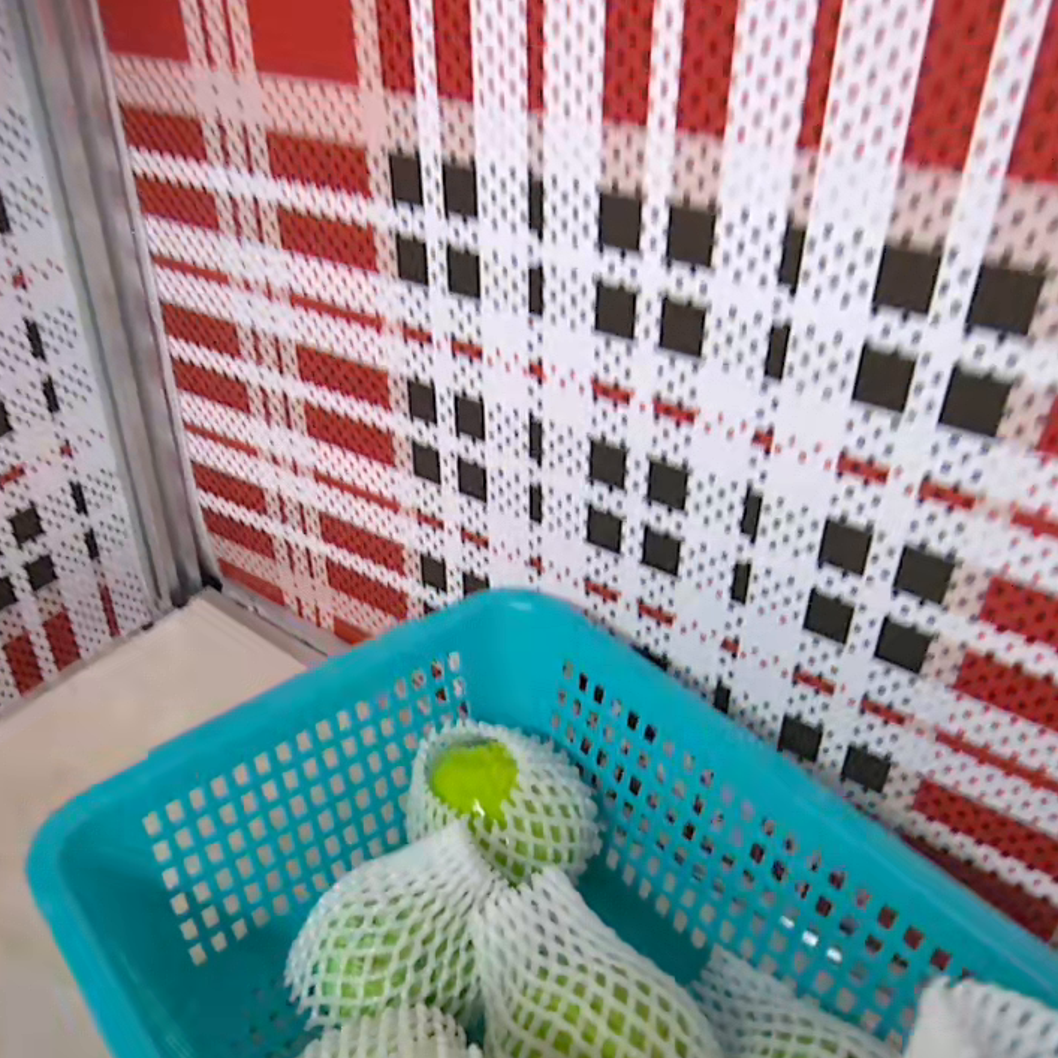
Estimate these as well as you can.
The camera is three hundred ninety-one millimetres above the table.
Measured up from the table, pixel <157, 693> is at zero millimetres.
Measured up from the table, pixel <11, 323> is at one hundred eighty-one millimetres.
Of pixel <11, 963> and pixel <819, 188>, pixel <819, 188> is higher.
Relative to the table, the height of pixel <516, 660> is eighty-three millimetres.
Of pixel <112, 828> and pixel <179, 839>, pixel <179, 839> is lower.
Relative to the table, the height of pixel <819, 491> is one hundred eighty-five millimetres.
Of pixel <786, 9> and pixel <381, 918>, pixel <786, 9> is higher.
